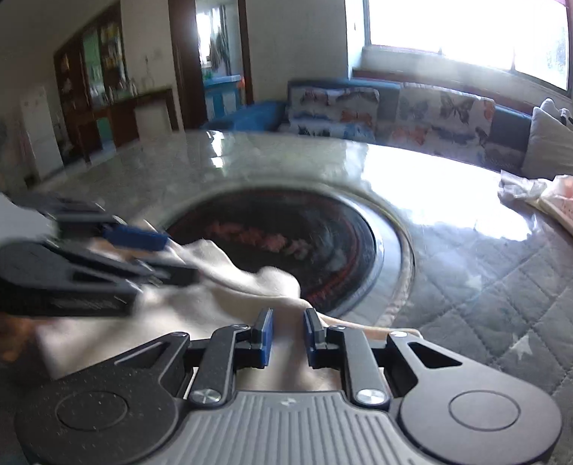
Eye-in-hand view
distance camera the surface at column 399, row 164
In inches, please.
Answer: Roughly 16.3 in.
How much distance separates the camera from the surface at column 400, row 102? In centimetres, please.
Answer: Roughly 147.0 cm.
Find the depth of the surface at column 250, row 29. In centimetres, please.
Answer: Roughly 176.0 cm.
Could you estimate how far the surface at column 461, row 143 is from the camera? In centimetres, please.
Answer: Roughly 134.2 cm.
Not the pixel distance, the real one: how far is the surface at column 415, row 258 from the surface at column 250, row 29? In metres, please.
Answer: Roughly 2.265 m.
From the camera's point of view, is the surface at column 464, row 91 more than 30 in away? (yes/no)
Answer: Yes.
